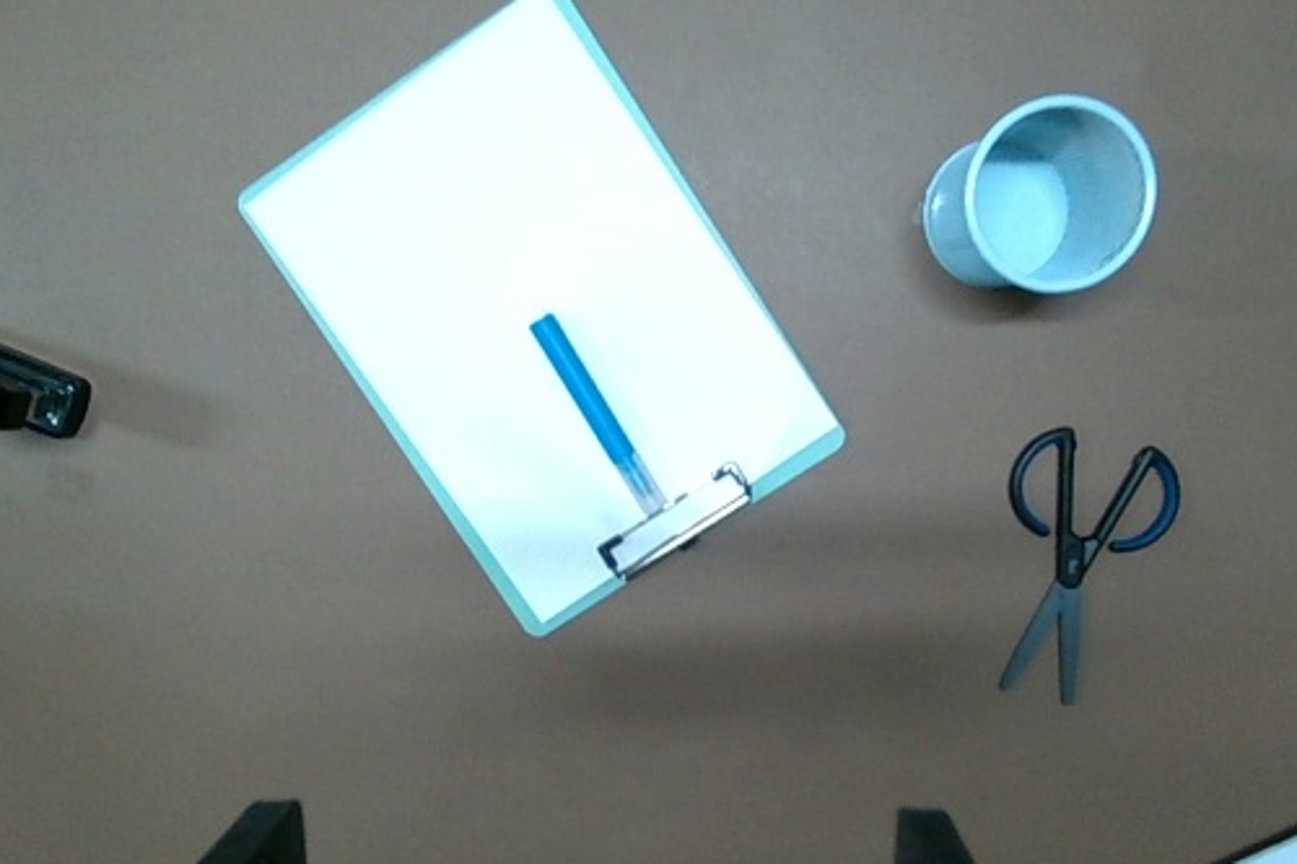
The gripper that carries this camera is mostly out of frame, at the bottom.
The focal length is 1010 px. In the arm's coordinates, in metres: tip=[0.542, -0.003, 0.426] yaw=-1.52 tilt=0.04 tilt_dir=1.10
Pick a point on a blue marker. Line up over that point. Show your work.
Blue marker: pixel (546, 328)
Spot straight below the gripper: (676, 502)
Offset right in the image ≈ -0.071 m
Offset up in the image ≈ 0.102 m
Image right, in the arm's axes = (cos(yaw), sin(yaw)) = (cos(-1.52), sin(-1.52)) = (0.051, -0.999)
Image up, in the arm's axes = (-sin(yaw), cos(yaw)) = (0.999, 0.051)
Move = offset right × image right + offset up × image up = -0.071 × (0.051, -0.999) + 0.102 × (0.999, 0.051) = (0.098, 0.076) m
New position = tip + move = (0.542, -0.003) + (0.098, 0.076) = (0.640, 0.073) m
Distance to move = √(0.098² + 0.076²) = 0.124 m
Lined up before the move (within 0.02 m)? 0.124 ≥ 0.02, so no
